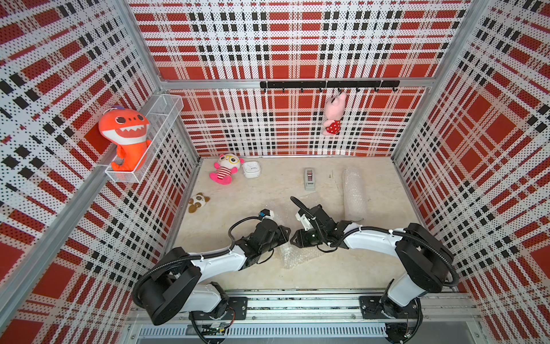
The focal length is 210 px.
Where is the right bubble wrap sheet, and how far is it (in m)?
(355, 203), 0.936 m
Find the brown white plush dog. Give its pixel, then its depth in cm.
(198, 200), 101.1 cm
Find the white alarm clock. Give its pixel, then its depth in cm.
(252, 168), 114.1 cm
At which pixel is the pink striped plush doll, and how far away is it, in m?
(228, 164), 1.118 m
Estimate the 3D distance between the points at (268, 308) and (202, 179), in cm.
72.6
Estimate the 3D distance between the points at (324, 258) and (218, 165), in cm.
69.6
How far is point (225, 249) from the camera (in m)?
0.57
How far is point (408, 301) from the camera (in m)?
0.60
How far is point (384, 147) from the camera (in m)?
1.22
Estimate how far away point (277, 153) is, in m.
1.28
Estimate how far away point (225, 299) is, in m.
0.65
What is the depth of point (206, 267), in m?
0.48
